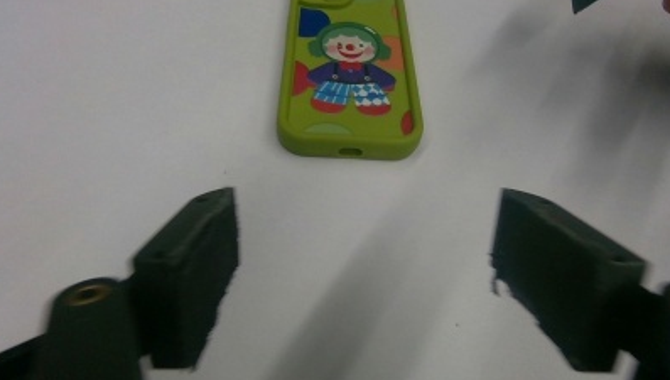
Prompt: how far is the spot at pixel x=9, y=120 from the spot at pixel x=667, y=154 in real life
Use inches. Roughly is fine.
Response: 14in

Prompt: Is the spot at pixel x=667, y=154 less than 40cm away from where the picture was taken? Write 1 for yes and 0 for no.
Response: 1

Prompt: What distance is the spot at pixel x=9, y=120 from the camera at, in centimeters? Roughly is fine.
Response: 19cm

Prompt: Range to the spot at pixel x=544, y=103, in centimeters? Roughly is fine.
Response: 22cm

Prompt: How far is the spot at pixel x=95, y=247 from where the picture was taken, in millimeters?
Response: 158mm

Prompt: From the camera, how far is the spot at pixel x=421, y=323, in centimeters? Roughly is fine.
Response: 15cm

